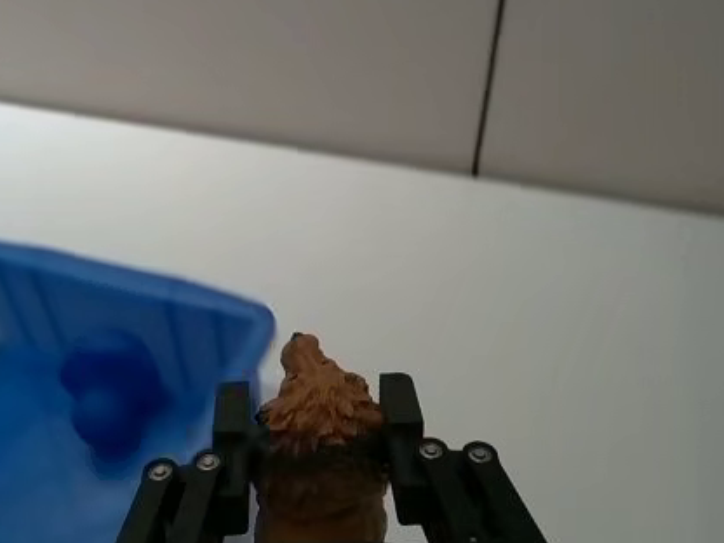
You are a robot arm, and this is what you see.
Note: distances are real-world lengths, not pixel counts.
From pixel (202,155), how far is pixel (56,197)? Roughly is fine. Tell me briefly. The distance from pixel (202,155) to pixel (56,197) is 112 mm.
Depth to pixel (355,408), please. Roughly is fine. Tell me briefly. Pixel (355,408) has a depth from the camera of 166 mm.
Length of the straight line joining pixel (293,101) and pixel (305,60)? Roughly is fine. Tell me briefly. The Euclidean distance from pixel (293,101) to pixel (305,60) measures 37 mm.
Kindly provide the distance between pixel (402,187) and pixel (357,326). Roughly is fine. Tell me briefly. As the crow flies, pixel (402,187) to pixel (357,326) is 136 mm.
